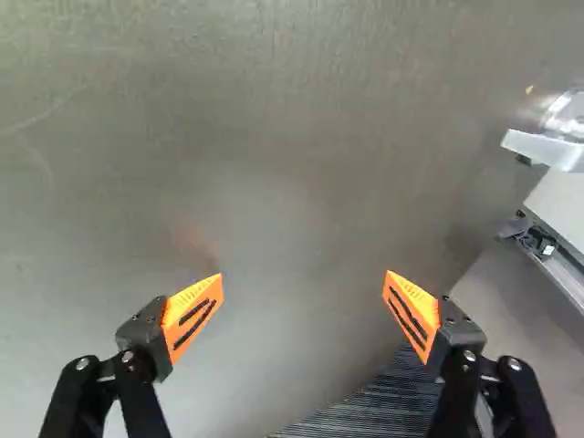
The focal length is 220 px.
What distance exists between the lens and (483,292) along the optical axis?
93.9cm

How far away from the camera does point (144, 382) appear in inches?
3.59

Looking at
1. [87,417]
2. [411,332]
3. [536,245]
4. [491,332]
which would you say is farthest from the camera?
[491,332]

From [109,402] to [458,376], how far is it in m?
0.167

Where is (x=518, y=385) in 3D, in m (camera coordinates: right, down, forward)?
(0.093, 0.068, 0.088)

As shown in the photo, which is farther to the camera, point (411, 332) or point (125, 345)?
point (411, 332)

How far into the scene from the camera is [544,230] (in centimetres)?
61.0

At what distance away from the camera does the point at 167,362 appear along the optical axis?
11.7 cm

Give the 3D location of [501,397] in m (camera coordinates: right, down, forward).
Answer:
(0.095, 0.080, 0.098)

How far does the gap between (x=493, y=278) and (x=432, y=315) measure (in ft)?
3.534

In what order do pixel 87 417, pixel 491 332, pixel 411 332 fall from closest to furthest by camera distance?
pixel 87 417, pixel 411 332, pixel 491 332

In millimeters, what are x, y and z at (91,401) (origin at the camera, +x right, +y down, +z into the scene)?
(-94, 79, 94)

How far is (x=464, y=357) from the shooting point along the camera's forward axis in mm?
103

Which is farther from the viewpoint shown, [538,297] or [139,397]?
[538,297]

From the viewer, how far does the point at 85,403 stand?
0.085 m

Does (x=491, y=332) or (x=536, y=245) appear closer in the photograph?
(x=536, y=245)

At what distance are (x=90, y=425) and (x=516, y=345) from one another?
1.147 metres

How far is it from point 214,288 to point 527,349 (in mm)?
1077

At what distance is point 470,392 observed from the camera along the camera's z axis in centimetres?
8.7

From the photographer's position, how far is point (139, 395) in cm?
8.6

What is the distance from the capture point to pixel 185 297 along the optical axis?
0.143 meters

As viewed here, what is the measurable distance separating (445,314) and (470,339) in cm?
1.5
